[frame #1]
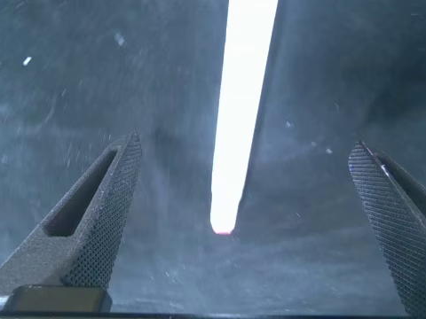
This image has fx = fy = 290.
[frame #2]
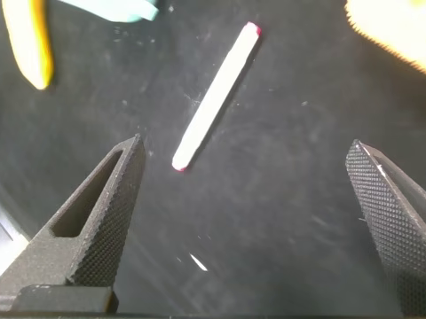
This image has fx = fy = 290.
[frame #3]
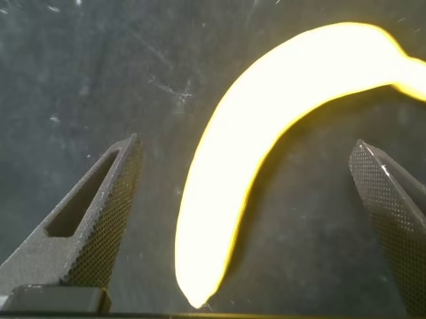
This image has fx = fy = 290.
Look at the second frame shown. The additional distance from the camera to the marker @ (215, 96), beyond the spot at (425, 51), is 8.2 cm.
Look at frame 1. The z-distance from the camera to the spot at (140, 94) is 12.8 cm.
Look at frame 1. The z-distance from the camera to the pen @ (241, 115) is 13.2 cm.
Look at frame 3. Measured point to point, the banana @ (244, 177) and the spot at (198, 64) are 6.8 cm apart.
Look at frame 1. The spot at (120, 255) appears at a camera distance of 20.6 cm.
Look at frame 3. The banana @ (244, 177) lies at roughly 14.9 cm from the camera.
